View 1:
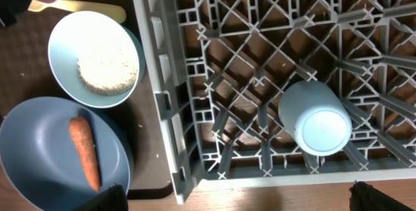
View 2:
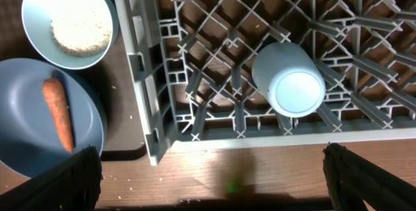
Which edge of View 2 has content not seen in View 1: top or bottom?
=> bottom
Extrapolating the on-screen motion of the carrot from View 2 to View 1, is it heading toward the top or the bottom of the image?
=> the bottom
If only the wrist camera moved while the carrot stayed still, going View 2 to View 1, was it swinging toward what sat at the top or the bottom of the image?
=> the top
